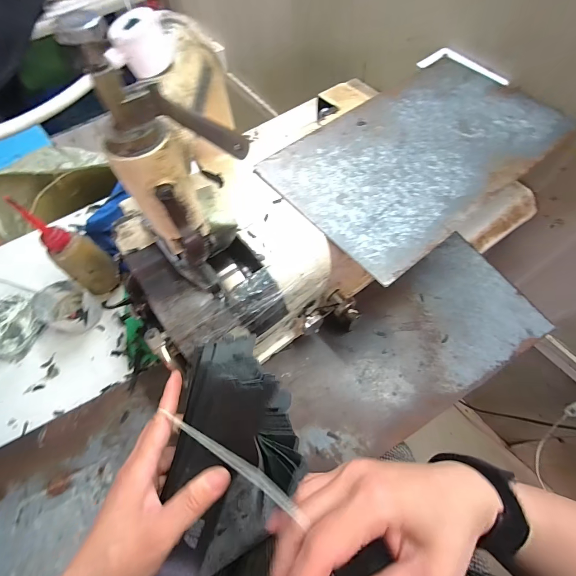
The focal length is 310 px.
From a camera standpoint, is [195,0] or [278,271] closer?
[278,271]

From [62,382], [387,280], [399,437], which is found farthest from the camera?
[62,382]

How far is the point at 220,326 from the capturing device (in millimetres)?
336

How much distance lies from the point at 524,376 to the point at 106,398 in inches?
36.80

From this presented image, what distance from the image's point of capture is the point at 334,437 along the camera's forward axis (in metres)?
0.392

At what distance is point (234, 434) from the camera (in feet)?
0.705

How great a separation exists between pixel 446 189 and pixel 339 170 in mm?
140

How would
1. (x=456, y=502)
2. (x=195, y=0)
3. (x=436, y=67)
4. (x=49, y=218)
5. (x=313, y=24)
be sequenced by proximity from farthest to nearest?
1. (x=195, y=0)
2. (x=313, y=24)
3. (x=49, y=218)
4. (x=436, y=67)
5. (x=456, y=502)

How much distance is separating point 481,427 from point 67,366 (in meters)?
1.160

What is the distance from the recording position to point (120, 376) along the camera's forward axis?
43.5 centimetres

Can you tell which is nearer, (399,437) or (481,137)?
(399,437)

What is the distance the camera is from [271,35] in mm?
835

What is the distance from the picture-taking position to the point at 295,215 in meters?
0.386

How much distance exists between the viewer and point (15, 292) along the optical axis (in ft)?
1.599

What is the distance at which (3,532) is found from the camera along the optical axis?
0.349 metres

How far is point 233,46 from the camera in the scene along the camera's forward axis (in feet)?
3.523

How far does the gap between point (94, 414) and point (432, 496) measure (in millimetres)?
419

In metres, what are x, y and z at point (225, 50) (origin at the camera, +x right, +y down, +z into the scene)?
(-0.234, -0.894, 1.149)

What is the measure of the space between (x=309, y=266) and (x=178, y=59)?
239 mm

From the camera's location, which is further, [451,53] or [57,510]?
[451,53]

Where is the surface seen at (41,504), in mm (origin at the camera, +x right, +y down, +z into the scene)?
(-293, 257, 363)

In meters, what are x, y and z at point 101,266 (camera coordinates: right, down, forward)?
(-0.290, -0.033, 0.476)

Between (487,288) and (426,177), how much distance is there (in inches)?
7.87
